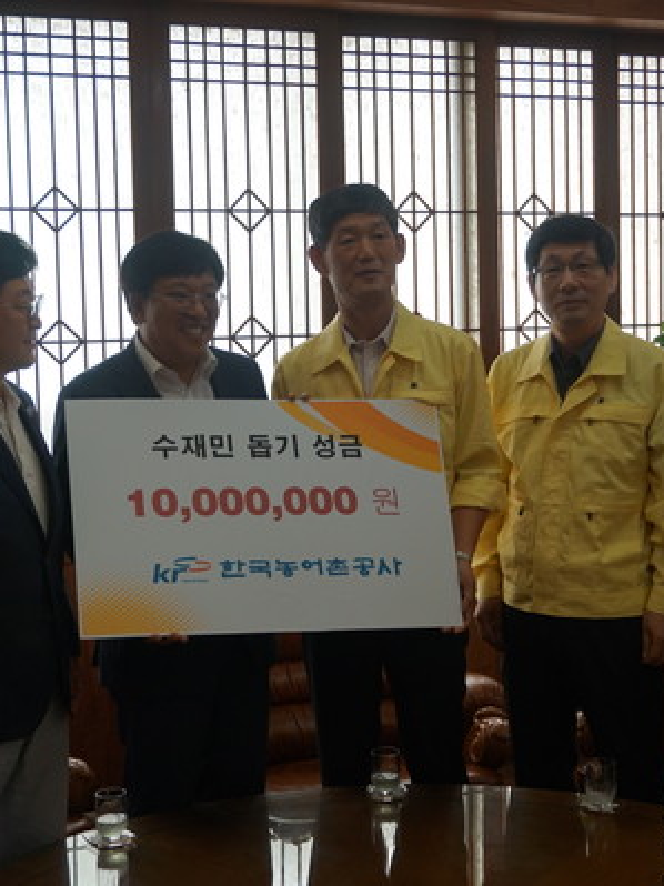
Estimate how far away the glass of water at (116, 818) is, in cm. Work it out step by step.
Opposite edges: (106, 787), (117, 849)
Physical size ≈ 11.0 cm
Size in the image = √((117 - 106)² + (849 - 787)²) = 63 px
Focal length ≈ 1480 px
Distance = focal length · physical size / size in the image = 1480 · 11.0 / 63 = 258.4 cm
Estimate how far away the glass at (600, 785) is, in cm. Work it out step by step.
Opposite edges: (597, 757), (597, 812)
Physical size ≈ 10.0 cm
Size in the image = 812 - 757 = 55 px
Distance = focal length · physical size / size in the image = 1480 · 10.0 / 55 = 269.1 cm
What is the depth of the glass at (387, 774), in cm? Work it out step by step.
Opposite edges: (387, 746), (387, 803)
Physical size ≈ 10.7 cm
Size in the image = 803 - 746 = 57 px
Distance = focal length · physical size / size in the image = 1480 · 10.7 / 57 = 277.8 cm
